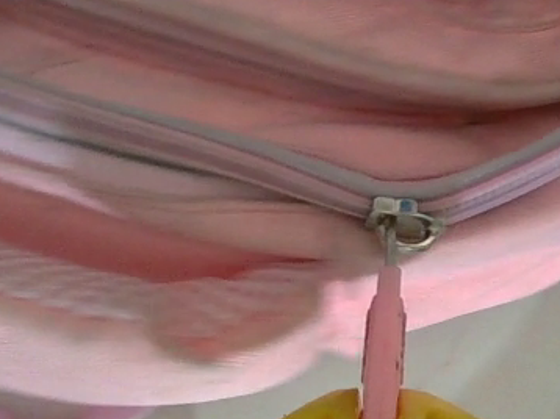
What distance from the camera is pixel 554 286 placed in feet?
0.628

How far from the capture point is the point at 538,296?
19.0 cm

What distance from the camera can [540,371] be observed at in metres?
0.183

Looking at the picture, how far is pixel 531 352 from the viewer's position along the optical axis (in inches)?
7.26

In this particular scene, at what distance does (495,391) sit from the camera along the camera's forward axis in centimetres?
18.0

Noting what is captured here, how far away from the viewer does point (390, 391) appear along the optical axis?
82 millimetres

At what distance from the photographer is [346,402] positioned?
0.087m
